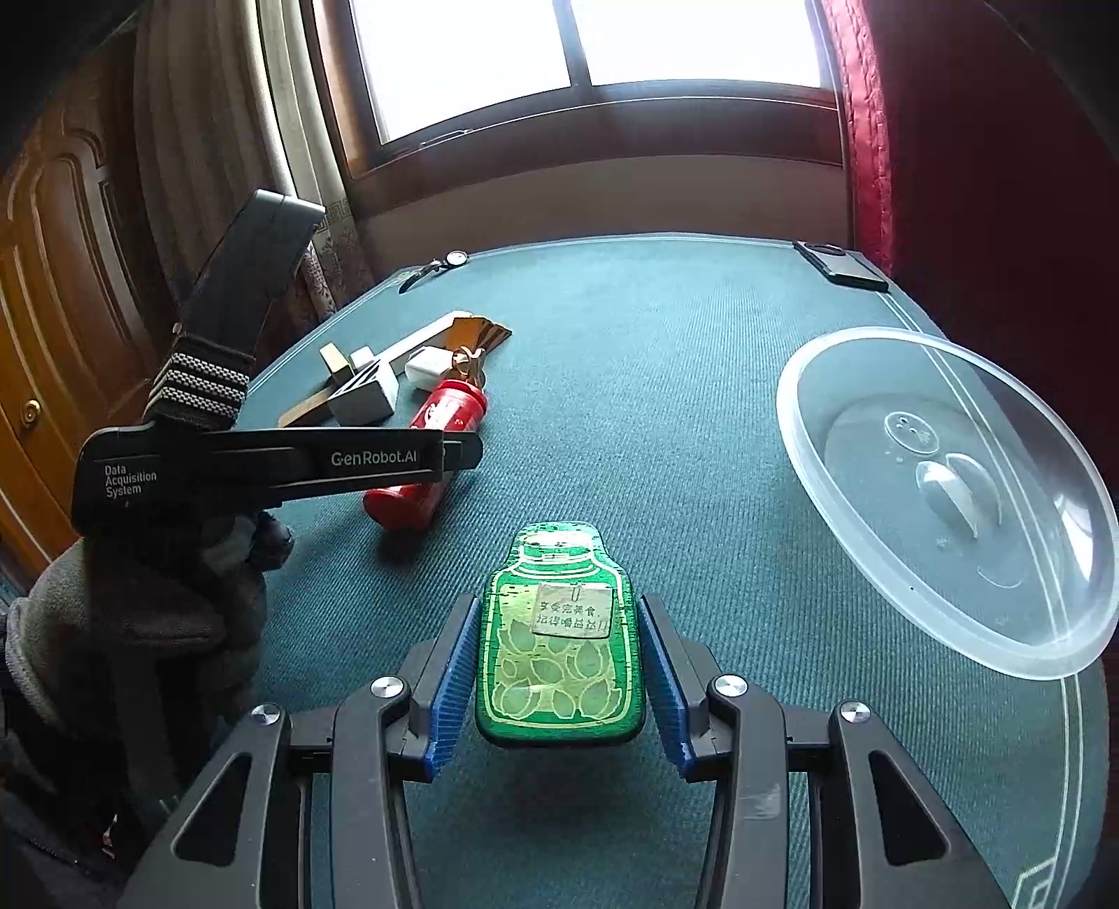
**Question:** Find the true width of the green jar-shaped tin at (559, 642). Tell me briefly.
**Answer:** 4.0 cm or so.

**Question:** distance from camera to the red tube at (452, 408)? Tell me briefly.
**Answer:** 22.5 cm, roughly.

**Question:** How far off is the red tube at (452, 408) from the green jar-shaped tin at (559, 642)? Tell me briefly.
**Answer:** They're about 15.8 cm apart.

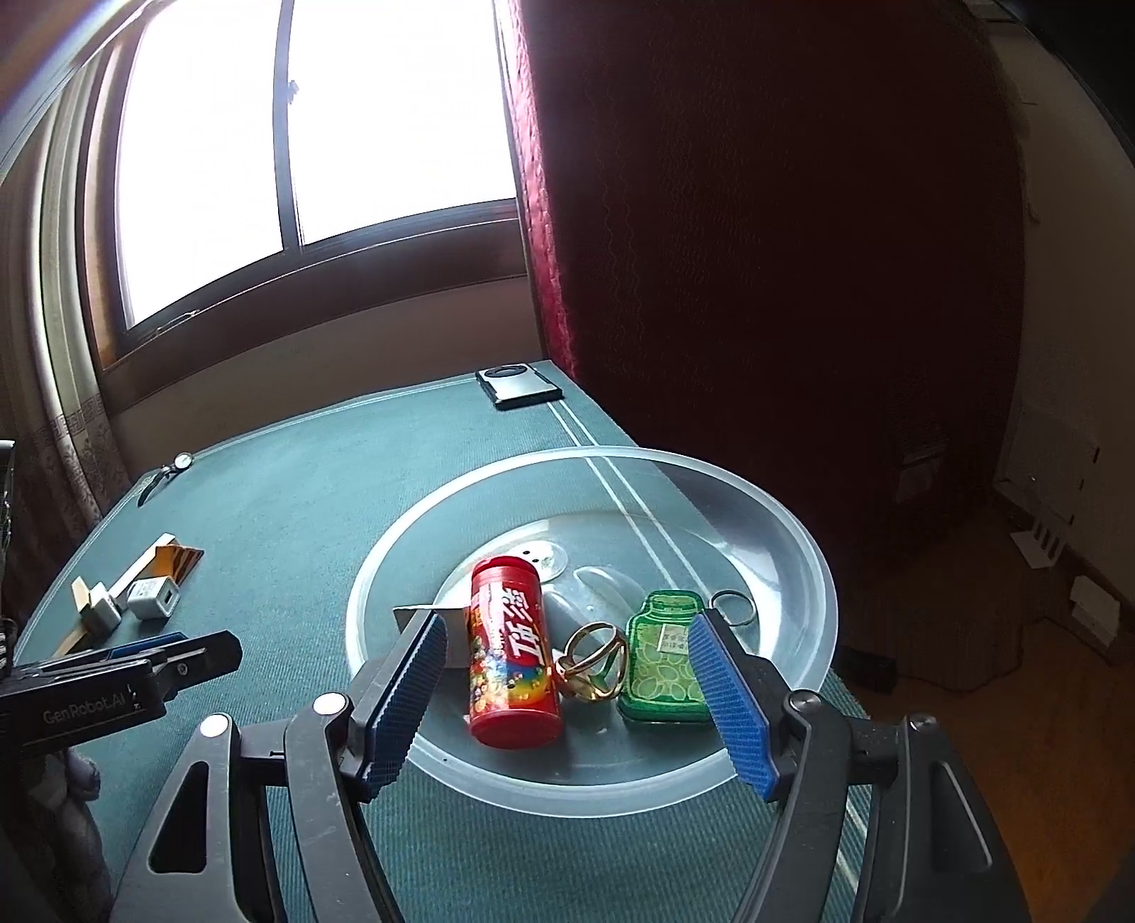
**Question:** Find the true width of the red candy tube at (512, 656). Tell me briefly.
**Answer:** 3.2 cm or so.

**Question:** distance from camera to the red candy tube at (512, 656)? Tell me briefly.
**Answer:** 16.0 cm, roughly.

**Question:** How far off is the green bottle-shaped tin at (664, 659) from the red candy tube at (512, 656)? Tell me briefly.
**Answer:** They're about 6.0 cm apart.

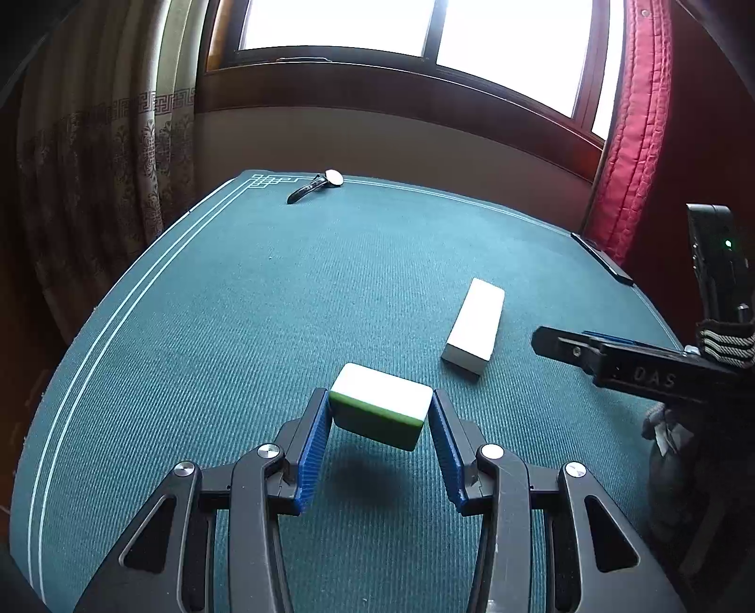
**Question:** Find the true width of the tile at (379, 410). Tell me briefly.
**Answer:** 3.8 cm or so.

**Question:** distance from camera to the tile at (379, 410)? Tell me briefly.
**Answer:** 10.4 cm, roughly.

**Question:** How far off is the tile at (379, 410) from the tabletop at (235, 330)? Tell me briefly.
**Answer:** They're about 12.0 cm apart.

